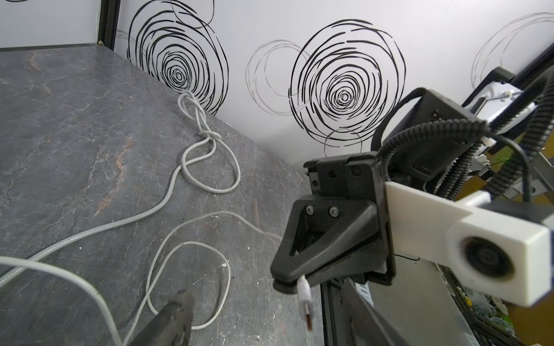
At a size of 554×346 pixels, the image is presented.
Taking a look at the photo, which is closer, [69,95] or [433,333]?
[69,95]

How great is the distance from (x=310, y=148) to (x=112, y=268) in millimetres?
602

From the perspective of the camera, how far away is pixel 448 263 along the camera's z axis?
0.140 m

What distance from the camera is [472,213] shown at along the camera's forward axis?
0.122m

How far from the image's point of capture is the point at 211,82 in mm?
658

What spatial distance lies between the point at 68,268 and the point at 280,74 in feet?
1.959

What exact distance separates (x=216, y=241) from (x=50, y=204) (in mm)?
217

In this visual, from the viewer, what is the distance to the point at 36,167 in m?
0.271

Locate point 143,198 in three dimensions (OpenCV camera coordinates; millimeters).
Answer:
(-211, 37, 328)

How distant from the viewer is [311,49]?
1.957 feet

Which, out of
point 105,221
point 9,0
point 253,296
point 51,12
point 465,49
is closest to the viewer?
point 105,221

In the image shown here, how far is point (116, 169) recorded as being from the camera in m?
0.336

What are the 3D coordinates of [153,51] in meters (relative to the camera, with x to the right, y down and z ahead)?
(-0.371, -0.341, 0.631)

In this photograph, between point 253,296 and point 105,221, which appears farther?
point 253,296

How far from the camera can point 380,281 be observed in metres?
0.179

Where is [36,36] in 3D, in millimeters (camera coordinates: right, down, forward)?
(-520, -276, 442)

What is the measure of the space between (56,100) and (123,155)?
6.07 inches

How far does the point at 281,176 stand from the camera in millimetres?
617

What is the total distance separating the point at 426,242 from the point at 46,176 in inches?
16.80

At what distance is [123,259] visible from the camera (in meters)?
0.256

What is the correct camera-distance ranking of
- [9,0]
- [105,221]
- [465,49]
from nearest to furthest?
[105,221]
[9,0]
[465,49]

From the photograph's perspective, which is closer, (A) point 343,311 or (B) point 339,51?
(A) point 343,311

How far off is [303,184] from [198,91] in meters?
0.427
